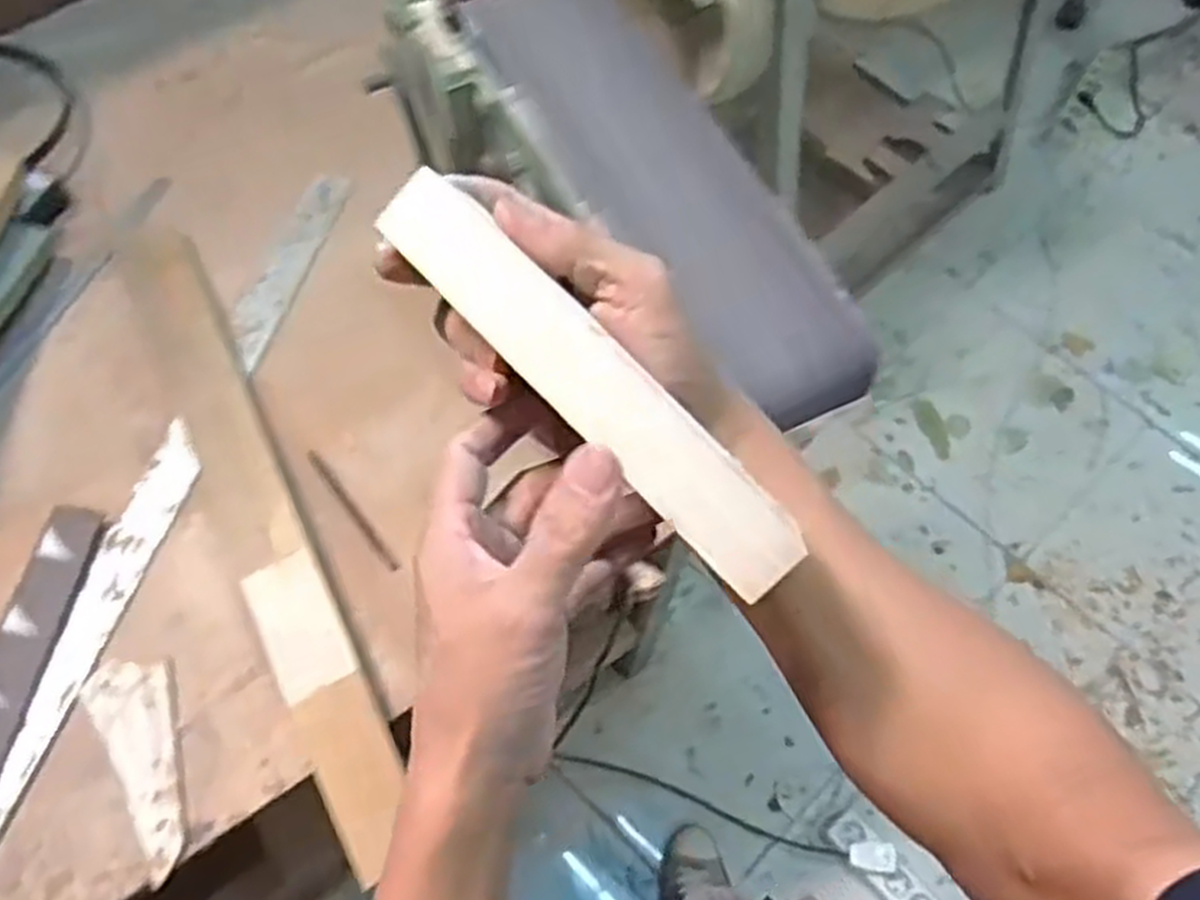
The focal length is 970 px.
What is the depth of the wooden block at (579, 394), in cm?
33.7
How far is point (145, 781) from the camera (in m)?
0.735
